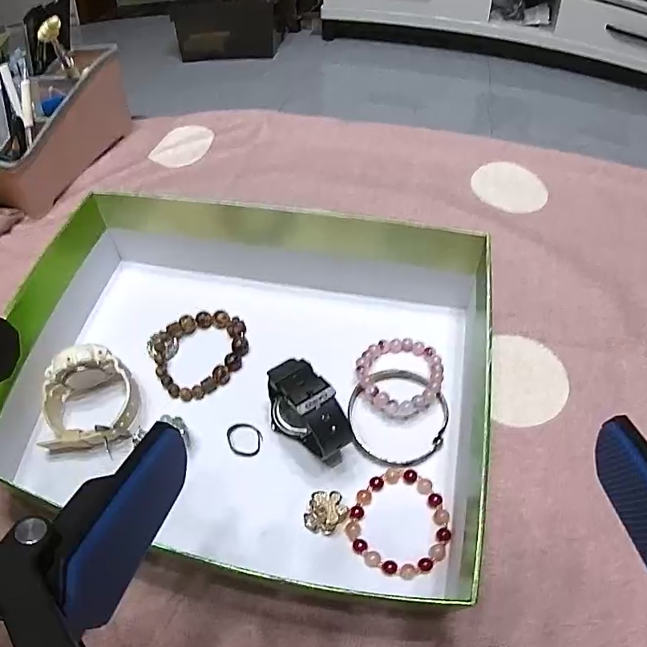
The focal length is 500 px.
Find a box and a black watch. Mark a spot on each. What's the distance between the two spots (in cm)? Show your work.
Box: at (313, 285), depth ≈ 33.9 cm
Black watch: at (309, 414), depth ≈ 22.1 cm
Difference in the image plane ≈ 6.2 cm
Depth difference = 33.9 - 22.1 = 11.8 cm
Straight-line distance = sqrt(difference in the image plane^2 + depth difference^2) = sqrt(6.2^2 + 11.8^2) = 13.3 cm
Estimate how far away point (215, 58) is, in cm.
158.2
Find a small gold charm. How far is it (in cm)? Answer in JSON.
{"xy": [327, 512], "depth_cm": 23.0}
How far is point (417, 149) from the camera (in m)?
0.466
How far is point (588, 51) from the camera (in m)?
1.556
